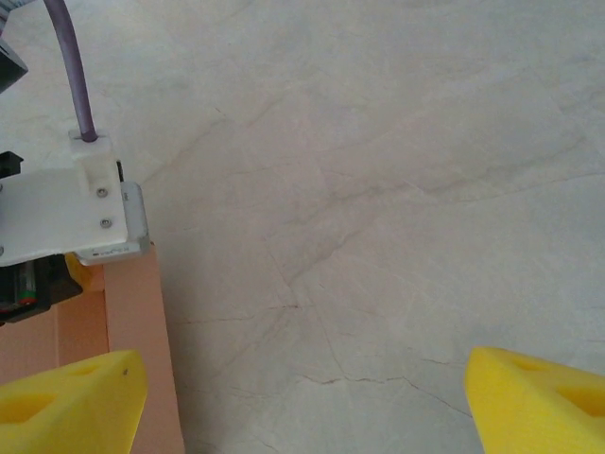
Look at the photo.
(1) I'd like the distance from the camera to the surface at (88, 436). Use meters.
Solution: 0.071 m.
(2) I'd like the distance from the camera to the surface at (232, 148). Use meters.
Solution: 0.326 m.
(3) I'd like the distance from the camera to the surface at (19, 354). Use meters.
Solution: 0.257 m.
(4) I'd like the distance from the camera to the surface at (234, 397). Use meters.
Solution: 0.262 m.
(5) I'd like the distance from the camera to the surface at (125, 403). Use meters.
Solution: 0.085 m.
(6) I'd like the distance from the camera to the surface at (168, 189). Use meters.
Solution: 0.348 m.
